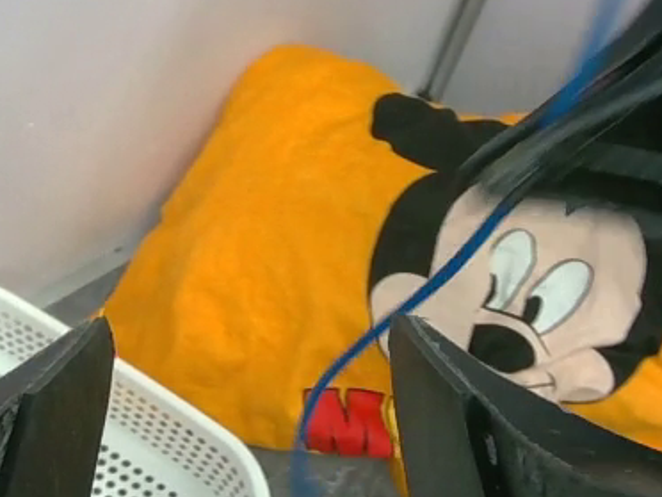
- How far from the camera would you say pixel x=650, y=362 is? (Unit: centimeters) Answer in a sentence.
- Its depth is about 61.6 cm.
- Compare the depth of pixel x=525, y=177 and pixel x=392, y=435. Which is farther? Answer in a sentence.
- Pixel x=392, y=435 is deeper.
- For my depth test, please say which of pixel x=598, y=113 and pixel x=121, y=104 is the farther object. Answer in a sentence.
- Pixel x=121, y=104 sits farther back.
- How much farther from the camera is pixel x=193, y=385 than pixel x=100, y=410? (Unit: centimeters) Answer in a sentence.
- Pixel x=193, y=385 is farther by 46.5 cm.
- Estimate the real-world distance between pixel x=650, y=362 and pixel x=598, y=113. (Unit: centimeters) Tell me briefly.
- Around 42.6 cm.
